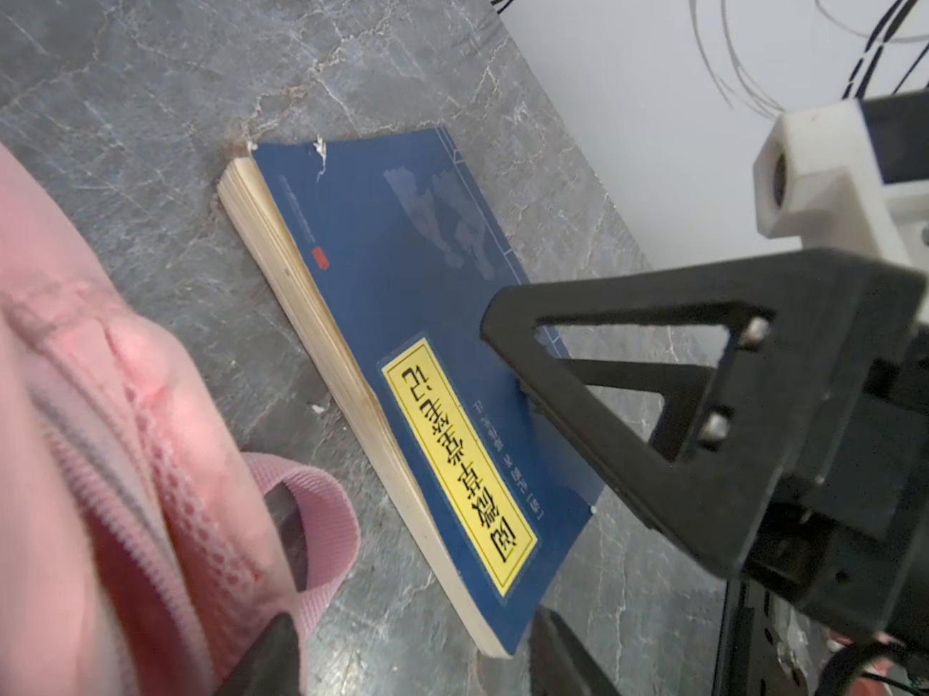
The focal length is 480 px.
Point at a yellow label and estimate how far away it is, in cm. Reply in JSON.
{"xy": [501, 534], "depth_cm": 18.0}
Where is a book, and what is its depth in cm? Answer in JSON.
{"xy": [363, 220], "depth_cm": 18.1}
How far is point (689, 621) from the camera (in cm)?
26.3
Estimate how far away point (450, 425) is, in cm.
18.0
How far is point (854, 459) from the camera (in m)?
0.098
